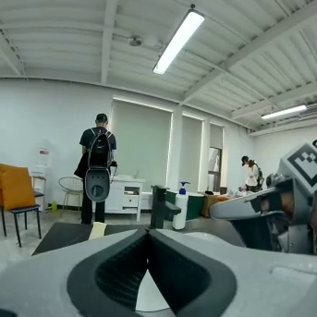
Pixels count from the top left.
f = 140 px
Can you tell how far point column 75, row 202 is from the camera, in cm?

248.1 centimeters

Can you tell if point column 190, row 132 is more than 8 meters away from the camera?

No

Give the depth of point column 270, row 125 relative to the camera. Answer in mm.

3993 millimeters

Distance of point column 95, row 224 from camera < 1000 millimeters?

Yes

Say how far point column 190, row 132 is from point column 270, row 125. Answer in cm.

290.9 centimeters

